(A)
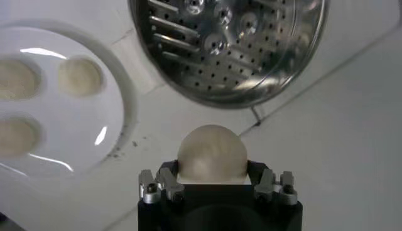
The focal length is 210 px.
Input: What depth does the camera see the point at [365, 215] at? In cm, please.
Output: 86.7 cm
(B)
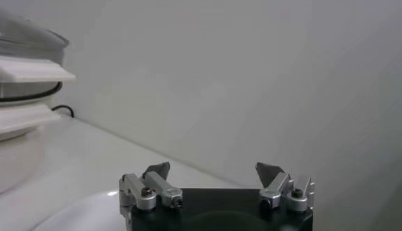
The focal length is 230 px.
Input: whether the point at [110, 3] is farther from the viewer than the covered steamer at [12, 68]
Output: yes
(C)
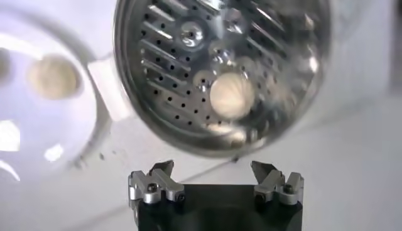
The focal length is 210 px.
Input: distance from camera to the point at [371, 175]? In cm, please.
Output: 40.6 cm
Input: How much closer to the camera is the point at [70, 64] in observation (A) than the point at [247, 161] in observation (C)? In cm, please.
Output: 11.2 cm
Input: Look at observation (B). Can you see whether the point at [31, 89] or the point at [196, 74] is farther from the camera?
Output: the point at [196, 74]
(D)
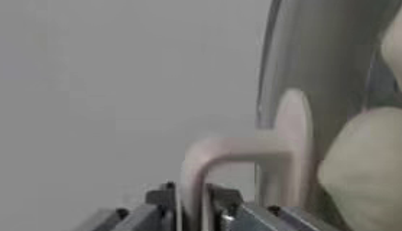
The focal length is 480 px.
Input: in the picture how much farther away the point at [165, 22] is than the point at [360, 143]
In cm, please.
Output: 22.2 cm
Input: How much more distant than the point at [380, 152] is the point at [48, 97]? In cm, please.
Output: 23.4 cm
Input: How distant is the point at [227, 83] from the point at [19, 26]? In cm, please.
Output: 22.0 cm
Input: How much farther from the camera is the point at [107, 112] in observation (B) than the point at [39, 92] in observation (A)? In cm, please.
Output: 16.5 cm
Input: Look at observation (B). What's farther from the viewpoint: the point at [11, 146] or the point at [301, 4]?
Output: the point at [301, 4]
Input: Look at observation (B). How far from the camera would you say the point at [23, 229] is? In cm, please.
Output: 29.0 cm
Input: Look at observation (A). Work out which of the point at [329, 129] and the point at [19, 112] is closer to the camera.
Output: the point at [19, 112]
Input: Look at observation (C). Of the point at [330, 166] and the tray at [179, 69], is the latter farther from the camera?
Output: no
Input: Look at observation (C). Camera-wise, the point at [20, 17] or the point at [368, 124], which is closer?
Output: the point at [20, 17]
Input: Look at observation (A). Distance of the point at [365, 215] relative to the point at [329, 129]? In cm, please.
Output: 50.5 cm
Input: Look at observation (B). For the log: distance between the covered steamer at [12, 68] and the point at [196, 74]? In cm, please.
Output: 36.8 cm
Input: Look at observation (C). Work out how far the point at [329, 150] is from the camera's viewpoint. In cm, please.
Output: 45.2 cm
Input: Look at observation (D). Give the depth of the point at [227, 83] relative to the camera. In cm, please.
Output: 49.8 cm
